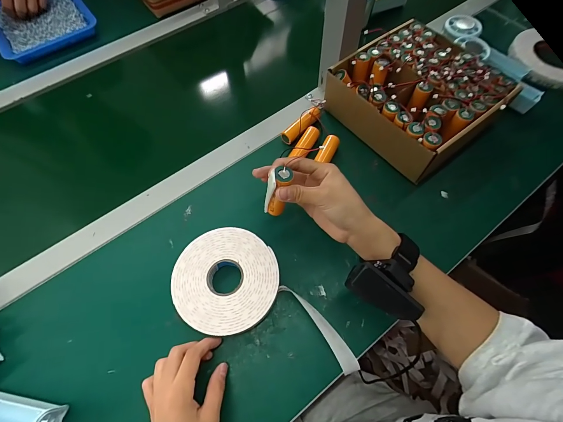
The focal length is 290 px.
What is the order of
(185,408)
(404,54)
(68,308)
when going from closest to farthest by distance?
(185,408) < (68,308) < (404,54)

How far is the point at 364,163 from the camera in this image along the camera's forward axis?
43.7cm

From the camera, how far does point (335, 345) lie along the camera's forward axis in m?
0.317

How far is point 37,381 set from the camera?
31.6 centimetres

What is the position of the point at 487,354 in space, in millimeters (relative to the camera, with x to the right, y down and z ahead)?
(196, 136, 276)

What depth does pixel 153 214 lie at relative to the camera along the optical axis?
0.399 meters

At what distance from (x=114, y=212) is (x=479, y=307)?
18.05 inches

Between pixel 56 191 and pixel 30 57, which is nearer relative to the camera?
pixel 30 57

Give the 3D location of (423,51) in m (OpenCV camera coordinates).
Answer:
(0.208, -0.234, 0.424)

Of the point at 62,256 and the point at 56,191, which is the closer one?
the point at 62,256

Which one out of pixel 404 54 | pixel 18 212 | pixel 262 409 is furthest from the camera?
pixel 18 212

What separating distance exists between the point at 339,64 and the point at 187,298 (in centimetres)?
37.7

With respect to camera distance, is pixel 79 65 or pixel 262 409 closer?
pixel 262 409

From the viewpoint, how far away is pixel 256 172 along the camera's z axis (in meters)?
0.336

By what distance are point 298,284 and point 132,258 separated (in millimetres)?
214

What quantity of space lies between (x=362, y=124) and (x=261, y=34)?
40.8cm

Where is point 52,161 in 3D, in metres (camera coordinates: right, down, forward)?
(-0.727, -0.156, 0.922)

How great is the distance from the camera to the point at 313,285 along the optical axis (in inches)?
13.90

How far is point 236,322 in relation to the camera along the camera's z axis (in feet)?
1.050

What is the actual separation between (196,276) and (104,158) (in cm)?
88.9

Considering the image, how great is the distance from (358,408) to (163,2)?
0.817 metres

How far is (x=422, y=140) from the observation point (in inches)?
14.01

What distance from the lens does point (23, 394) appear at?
309 mm
